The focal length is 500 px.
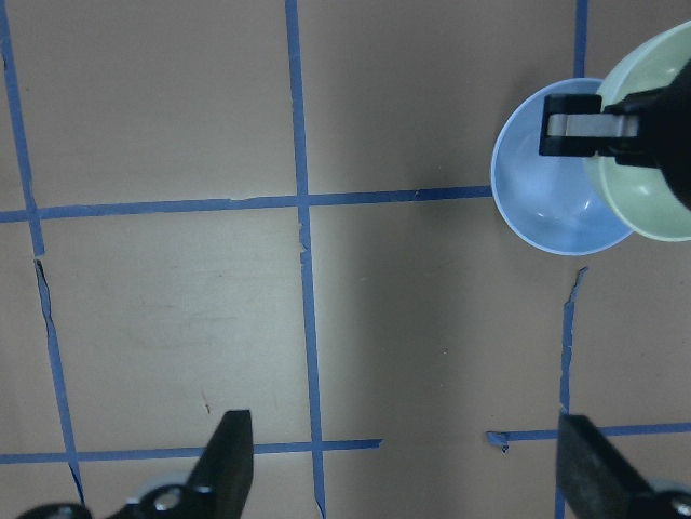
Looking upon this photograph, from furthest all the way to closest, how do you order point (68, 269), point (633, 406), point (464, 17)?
point (633, 406) → point (68, 269) → point (464, 17)

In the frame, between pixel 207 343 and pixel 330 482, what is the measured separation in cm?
18.6

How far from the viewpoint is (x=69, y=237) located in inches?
17.66

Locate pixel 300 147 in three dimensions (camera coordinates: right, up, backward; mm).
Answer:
(-41, 99, -435)

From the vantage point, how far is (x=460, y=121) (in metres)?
0.432

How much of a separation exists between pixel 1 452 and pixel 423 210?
47.4cm

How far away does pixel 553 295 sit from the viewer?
1.519ft

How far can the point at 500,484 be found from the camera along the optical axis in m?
0.500

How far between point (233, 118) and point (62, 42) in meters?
0.154

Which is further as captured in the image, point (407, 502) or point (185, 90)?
point (407, 502)

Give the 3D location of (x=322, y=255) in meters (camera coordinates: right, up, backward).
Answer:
(-0.024, 0.005, -0.454)

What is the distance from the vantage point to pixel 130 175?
1.441ft

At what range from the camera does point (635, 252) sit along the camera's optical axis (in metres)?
0.456

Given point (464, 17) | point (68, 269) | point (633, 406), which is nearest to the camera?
point (464, 17)

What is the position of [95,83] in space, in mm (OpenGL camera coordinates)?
(-214, 151, -424)

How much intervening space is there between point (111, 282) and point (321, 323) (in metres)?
0.195

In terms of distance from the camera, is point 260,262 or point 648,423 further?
point 648,423

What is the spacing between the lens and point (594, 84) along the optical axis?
1.239ft

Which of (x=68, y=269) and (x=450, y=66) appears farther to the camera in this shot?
(x=68, y=269)

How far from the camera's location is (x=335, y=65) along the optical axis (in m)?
0.422

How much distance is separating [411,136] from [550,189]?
0.129 meters

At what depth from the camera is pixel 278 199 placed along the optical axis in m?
0.444

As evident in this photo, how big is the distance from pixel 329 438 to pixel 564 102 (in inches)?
14.62
